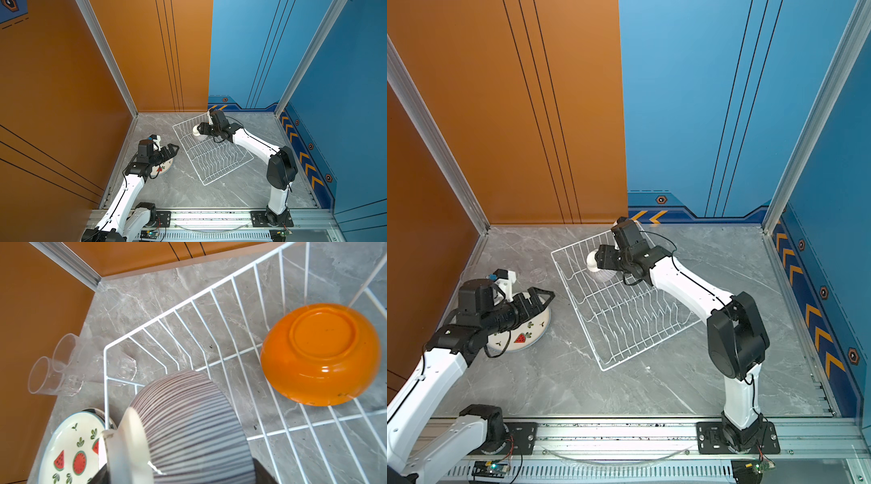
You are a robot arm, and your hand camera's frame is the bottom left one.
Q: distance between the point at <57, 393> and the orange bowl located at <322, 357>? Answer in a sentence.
I get 20.6 inches.
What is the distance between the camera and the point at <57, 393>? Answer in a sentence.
The camera is 16.2 inches from the point at <57, 393>.
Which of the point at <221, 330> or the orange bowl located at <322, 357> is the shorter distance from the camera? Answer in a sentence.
That would be the orange bowl located at <322, 357>.
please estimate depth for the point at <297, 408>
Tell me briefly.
Depth: 9.4 inches.
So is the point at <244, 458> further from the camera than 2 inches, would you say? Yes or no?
yes
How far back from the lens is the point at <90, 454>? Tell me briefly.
Roughly 12.7 inches.
